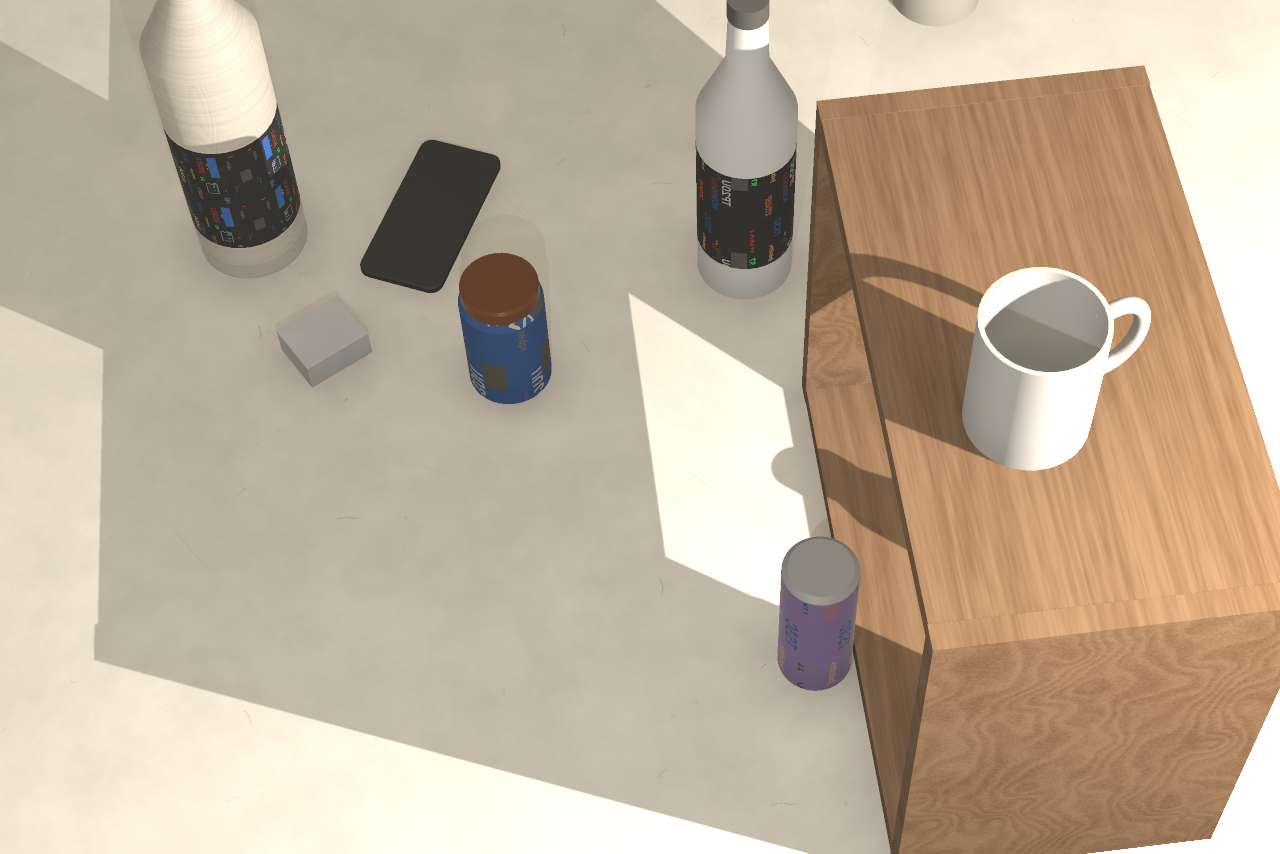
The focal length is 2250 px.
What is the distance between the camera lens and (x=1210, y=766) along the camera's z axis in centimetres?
142.6

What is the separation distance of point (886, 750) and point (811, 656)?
0.274 feet

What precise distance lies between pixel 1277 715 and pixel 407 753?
0.613 metres

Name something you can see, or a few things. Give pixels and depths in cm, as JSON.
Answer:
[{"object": "phone", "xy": [430, 216], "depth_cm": 183.8}, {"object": "can", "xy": [817, 612], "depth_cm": 149.9}]

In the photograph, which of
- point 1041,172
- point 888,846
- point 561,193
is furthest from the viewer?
point 561,193

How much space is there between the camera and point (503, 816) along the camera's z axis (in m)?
1.554

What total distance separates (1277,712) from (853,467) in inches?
13.80

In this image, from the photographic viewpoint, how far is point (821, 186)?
1518 mm

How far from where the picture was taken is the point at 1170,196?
1.418 metres

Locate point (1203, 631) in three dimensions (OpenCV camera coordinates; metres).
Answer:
(0.318, 0.115, 1.265)

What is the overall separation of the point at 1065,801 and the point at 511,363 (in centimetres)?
53.0

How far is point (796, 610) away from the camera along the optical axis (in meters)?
1.508

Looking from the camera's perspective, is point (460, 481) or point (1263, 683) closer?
point (1263, 683)

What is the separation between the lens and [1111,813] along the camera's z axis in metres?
1.472

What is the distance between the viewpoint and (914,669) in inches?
62.54

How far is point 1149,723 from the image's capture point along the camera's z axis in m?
1.361

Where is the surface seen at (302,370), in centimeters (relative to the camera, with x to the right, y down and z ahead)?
(-26.4, -4.4, 175.3)

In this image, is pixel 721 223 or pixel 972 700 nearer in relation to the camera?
pixel 972 700
